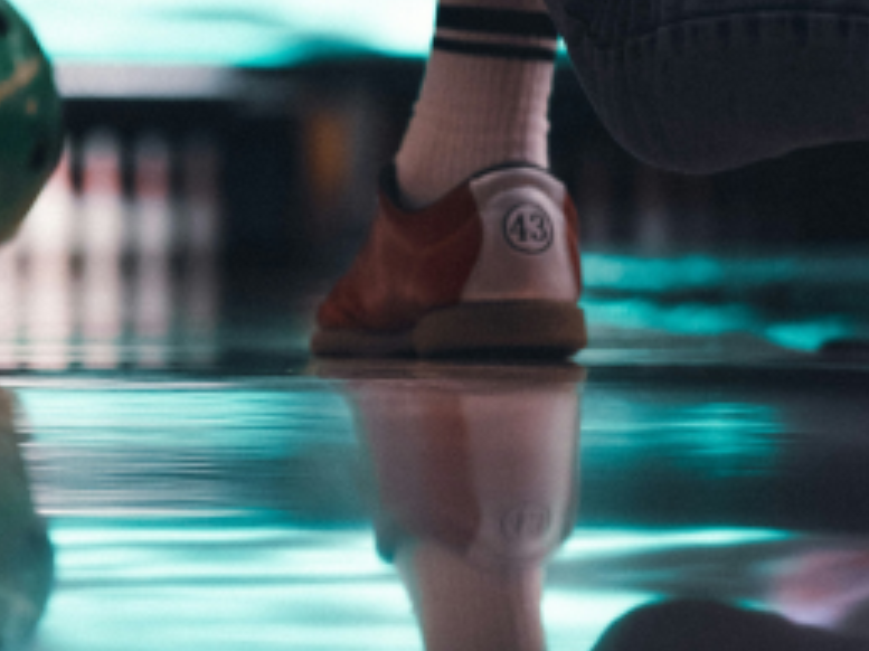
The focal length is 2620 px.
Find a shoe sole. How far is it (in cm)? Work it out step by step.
Location: (468, 333)
Opposite edges: (310, 343), (582, 323)
Span in the image = sqrt((582 - 310)^2 + (343 - 323)^2) = 273 px
Physical span ≈ 16.1 cm
Depth = focal length * physical span / span in the image = 2620 * 16.1 / 273 = 154.5 cm
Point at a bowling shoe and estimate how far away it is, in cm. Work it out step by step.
Location: (464, 273)
Opposite edges: (317, 317), (575, 243)
Span in the image = sqrt((575 - 317)^2 + (317 - 243)^2) = 268 px
Physical span ≈ 15.8 cm
Depth = focal length * physical span / span in the image = 2620 * 15.8 / 268 = 154.5 cm
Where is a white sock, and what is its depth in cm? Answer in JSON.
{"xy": [481, 82], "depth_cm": 154.4}
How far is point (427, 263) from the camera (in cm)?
154.7
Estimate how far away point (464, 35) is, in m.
1.551
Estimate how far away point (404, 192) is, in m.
1.590
